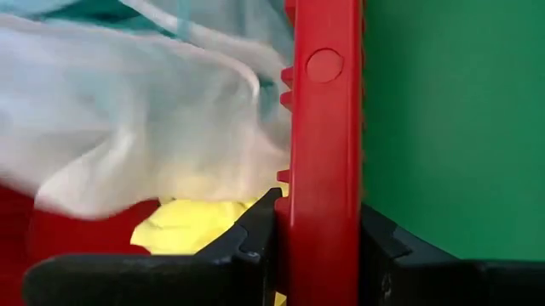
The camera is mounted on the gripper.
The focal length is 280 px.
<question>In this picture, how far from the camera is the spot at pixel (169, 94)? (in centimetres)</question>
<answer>16.2 cm</answer>
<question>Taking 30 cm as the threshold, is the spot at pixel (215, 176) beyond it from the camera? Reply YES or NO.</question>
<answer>NO</answer>
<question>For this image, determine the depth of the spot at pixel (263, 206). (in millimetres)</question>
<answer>88 mm</answer>
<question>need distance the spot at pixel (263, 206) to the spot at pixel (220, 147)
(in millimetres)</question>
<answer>87 mm</answer>
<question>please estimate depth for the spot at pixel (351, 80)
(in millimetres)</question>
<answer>80 mm</answer>
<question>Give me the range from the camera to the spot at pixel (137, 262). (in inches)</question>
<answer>1.4 in</answer>
